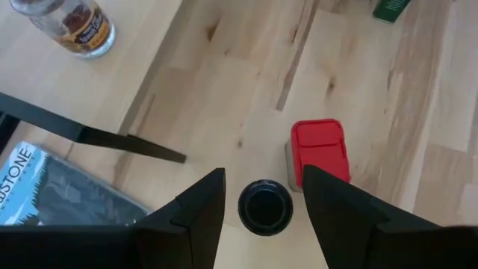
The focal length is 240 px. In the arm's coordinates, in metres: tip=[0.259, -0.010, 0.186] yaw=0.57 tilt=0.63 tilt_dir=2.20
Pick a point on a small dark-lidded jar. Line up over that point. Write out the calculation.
Small dark-lidded jar: at (266, 207)
Going straight down, the gripper lands at: (258, 191)
Error right in the image ≈ 0.005 m
Error up in the image ≈ -0.012 m
Image right, in the arm's axes = (cos(yaw), sin(yaw)) = (cos(0.57), sin(0.57)) = (0.842, 0.540)
Image up, in the arm's axes = (-sin(yaw), cos(yaw)) = (-0.540, 0.842)
Move = error right × image right + error up × image up = 0.005 × (0.842, 0.540) + (-0.012) × (-0.540, 0.842) = (0.011, -0.007) m
New position = tip + move = (0.259, -0.010) + (0.011, -0.007) = (0.270, -0.017) m
Distance to move = √(0.011² + (-0.007)²) = 0.013 m
Already lined up (within 0.02 m)? 0.013 < 0.02, so yes
